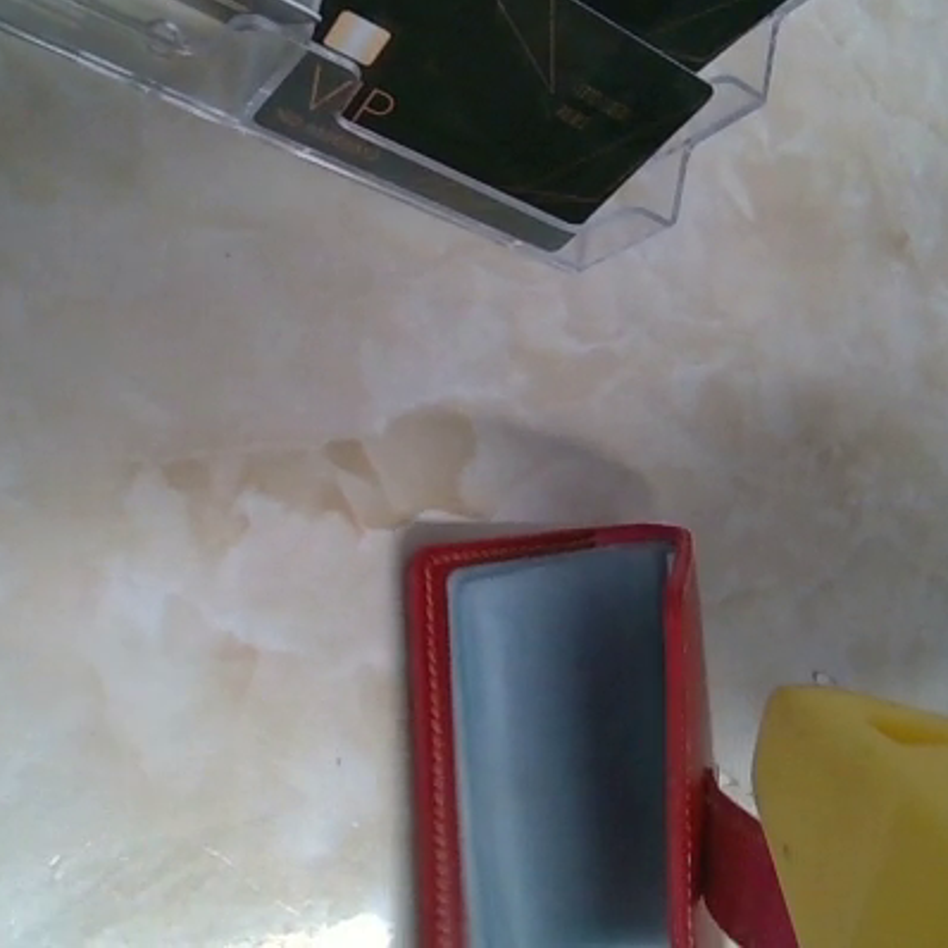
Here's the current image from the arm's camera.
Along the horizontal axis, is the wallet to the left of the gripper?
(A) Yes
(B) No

(B)

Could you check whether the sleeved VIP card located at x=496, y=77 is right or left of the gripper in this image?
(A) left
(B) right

(B)

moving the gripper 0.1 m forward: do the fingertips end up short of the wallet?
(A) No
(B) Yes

(A)

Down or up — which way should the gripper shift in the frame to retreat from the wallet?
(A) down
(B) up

(B)

